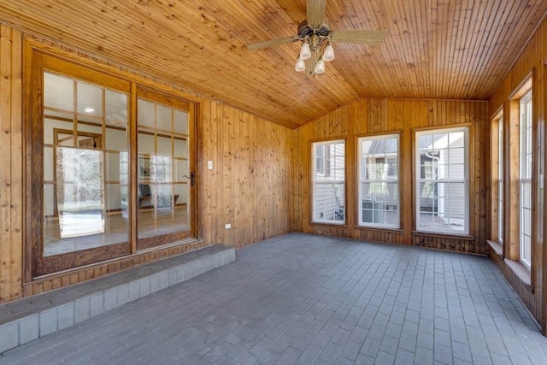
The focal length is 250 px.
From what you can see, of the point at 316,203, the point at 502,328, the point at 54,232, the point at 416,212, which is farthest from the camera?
the point at 316,203

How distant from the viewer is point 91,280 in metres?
2.73

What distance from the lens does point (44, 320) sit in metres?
2.08

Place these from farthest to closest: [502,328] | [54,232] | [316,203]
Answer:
[316,203], [54,232], [502,328]

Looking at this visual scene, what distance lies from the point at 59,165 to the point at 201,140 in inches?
73.9

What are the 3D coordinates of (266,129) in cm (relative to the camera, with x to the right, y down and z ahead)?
(-16, -117, 554)

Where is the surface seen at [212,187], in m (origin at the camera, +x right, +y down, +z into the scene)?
(-1.05, 0.09, 4.33)

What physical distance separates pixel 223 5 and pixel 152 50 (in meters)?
1.06

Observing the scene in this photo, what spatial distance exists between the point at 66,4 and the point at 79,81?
2.99 ft

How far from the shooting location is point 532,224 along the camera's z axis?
8.00 feet

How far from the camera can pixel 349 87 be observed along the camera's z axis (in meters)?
4.70

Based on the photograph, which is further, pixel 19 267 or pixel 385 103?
pixel 385 103

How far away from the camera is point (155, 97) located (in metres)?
3.59

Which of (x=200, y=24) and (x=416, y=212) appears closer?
(x=200, y=24)

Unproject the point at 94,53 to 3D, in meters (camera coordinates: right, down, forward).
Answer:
(-2.01, -1.45, 2.82)

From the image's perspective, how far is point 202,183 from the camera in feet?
13.6

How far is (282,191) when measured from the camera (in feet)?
20.0

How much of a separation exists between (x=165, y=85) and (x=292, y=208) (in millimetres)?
4009

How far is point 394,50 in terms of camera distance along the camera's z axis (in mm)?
3145

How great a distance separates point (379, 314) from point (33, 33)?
4.27 m

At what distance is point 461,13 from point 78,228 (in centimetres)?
449

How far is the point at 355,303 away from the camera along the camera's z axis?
8.61 ft
